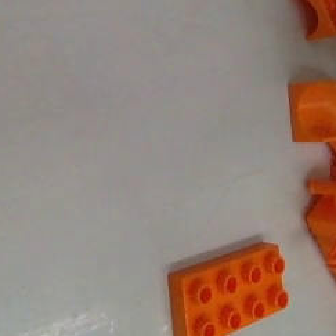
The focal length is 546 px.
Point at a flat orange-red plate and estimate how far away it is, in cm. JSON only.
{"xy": [228, 292], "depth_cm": 23.5}
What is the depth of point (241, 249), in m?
0.26
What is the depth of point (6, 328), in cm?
19.3
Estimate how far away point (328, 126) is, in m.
0.29
